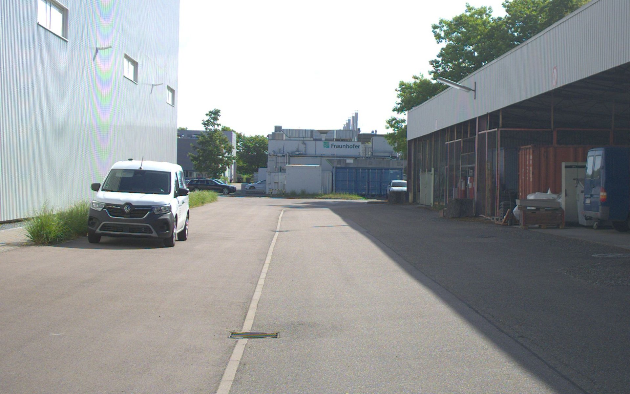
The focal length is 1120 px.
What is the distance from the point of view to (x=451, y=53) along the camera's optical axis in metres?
78.2

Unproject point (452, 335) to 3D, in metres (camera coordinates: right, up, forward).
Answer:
(1.37, -1.39, 11.02)

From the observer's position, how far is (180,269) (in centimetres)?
1850

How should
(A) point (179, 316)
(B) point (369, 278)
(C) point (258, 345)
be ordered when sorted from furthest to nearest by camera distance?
(B) point (369, 278) > (A) point (179, 316) > (C) point (258, 345)

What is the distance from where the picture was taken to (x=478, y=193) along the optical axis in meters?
47.5

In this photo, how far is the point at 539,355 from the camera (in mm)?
9665

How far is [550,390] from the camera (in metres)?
8.07

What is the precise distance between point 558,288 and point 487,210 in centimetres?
2782

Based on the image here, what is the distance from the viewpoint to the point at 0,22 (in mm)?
26804

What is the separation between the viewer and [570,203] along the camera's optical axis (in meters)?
32.8

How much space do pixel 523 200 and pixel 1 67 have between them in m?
19.6

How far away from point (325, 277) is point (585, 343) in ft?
25.3

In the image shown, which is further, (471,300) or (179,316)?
(471,300)

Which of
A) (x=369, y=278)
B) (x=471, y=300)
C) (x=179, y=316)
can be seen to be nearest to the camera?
(x=179, y=316)

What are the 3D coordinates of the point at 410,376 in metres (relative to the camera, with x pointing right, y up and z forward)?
(0.76, -1.42, 8.79)

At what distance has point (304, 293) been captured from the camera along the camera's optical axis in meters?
15.5

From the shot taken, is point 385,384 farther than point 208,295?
No

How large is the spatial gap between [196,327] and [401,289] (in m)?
4.46

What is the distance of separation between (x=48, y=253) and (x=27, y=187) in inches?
385

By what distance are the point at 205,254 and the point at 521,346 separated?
1219cm

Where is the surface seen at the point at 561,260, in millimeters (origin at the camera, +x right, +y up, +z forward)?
(4561, -1228, 20661)

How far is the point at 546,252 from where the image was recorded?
74.9ft

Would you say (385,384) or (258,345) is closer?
(385,384)
